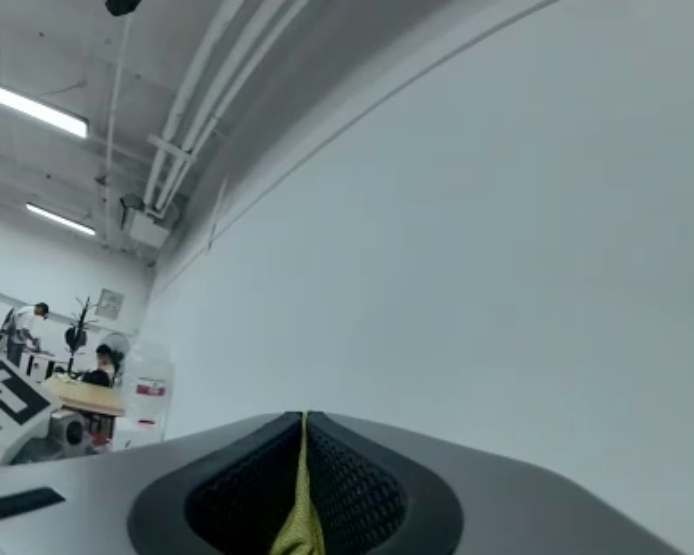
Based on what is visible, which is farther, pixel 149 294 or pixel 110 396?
pixel 149 294

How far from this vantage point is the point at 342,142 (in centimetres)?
83.6

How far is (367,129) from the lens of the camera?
0.749m

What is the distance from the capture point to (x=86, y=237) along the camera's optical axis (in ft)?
12.855

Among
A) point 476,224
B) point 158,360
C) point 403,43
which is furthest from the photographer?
point 158,360

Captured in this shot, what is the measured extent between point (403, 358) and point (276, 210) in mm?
823

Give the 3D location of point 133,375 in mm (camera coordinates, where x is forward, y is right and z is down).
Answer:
(1318, -1307, 616)

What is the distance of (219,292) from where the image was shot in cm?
126.3

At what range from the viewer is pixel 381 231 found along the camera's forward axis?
0.580 metres

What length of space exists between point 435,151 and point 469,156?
9.0 centimetres

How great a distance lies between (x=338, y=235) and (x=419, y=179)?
0.244m

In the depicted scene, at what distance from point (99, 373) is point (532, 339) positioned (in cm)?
424.4

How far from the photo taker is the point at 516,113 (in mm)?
418

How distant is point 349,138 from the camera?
0.810 m

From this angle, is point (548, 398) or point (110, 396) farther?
point (110, 396)

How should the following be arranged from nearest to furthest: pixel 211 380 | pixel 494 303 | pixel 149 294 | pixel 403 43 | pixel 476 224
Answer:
1. pixel 494 303
2. pixel 476 224
3. pixel 403 43
4. pixel 211 380
5. pixel 149 294

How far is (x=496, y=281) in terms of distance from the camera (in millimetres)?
375

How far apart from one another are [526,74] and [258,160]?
1.487 m

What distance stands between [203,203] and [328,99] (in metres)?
1.963

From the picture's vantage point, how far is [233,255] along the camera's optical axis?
4.199 feet

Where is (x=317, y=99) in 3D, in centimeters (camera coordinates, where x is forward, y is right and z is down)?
(122.3, -13.3, -90.9)

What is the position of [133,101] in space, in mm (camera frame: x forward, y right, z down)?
(1925, -2101, -1799)

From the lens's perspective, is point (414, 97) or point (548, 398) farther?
point (414, 97)
